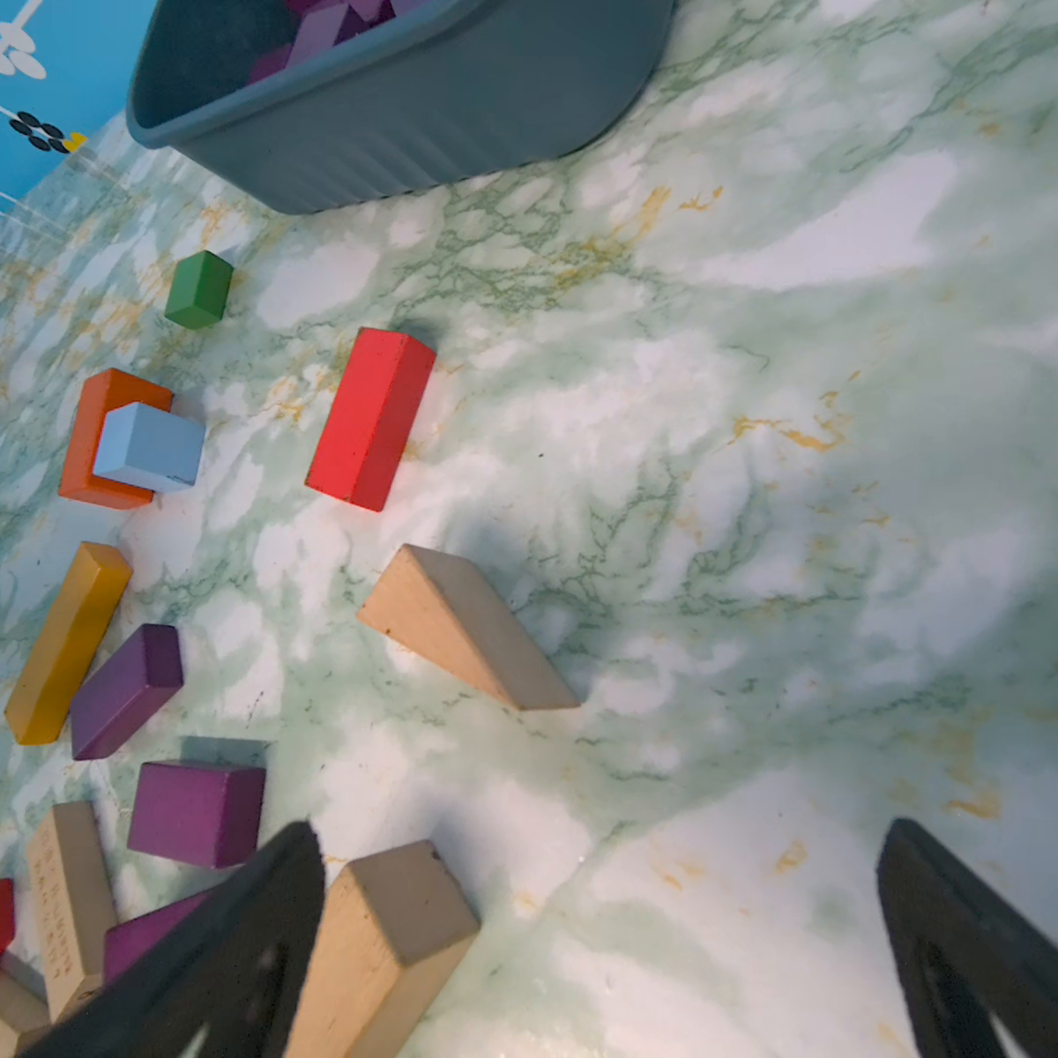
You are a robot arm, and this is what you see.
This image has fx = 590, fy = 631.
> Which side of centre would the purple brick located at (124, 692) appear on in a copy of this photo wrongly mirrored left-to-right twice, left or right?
left
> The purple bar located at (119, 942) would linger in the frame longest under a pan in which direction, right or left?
left
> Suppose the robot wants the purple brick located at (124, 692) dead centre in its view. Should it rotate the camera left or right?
left
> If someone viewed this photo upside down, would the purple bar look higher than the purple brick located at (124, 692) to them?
yes
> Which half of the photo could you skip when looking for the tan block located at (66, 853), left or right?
right
